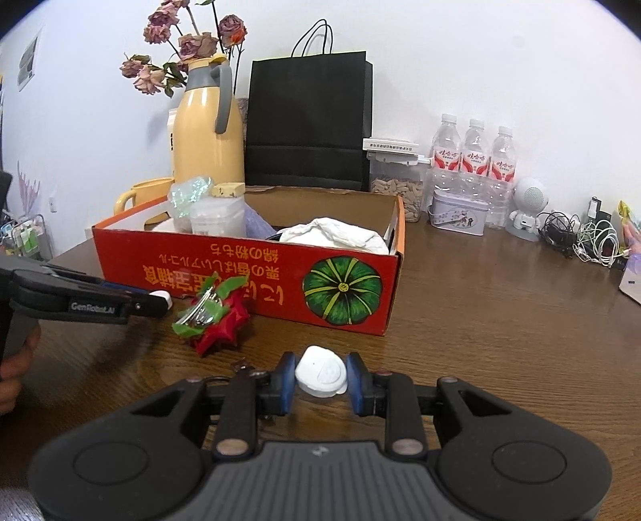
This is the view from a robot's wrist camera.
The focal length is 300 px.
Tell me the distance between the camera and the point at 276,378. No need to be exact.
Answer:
approx. 4 inches
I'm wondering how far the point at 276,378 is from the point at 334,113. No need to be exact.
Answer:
approx. 21 inches
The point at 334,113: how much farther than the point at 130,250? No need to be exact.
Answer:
approx. 10 inches
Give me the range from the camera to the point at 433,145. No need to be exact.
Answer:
approx. 22 inches
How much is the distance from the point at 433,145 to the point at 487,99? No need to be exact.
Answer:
approx. 7 inches
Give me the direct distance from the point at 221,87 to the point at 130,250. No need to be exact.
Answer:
approx. 13 inches
